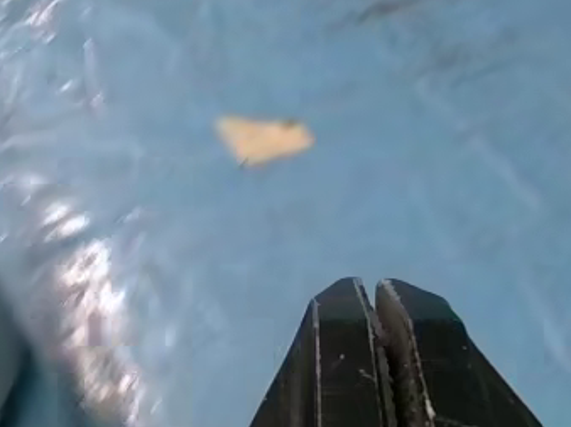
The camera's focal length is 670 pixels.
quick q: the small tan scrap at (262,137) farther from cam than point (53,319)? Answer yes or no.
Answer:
yes
